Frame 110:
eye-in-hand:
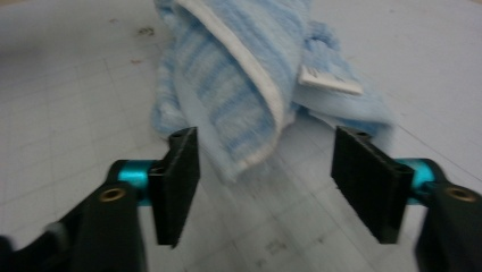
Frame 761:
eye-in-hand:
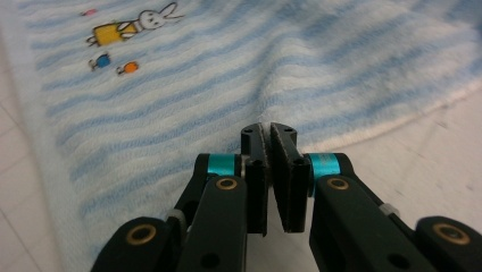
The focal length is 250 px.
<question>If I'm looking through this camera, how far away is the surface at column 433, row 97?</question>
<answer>The camera is 5.3 inches from the surface at column 433, row 97.</answer>
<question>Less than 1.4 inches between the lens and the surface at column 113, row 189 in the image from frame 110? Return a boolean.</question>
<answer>False</answer>
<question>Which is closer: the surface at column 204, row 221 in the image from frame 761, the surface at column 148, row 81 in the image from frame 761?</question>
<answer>The surface at column 204, row 221 in the image from frame 761 is nearer the lens.</answer>
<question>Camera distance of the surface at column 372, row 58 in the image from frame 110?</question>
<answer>Looks like 8.2 inches.</answer>
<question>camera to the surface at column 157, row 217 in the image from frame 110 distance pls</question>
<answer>Maybe 2.8 inches.</answer>
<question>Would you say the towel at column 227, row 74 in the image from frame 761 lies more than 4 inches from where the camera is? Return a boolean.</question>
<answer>True</answer>
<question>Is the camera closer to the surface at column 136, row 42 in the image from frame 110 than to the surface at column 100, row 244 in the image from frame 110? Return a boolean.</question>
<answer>False</answer>
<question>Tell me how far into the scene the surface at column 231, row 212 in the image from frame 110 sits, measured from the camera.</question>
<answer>The surface at column 231, row 212 in the image from frame 110 sits about 4.9 inches away.</answer>
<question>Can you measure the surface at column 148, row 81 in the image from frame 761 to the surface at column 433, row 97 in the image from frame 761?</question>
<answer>6.2 inches</answer>
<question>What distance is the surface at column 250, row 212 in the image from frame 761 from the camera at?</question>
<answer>Roughly 3.1 inches.</answer>
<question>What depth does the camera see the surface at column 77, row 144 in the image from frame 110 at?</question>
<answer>The depth is 6.1 inches.</answer>
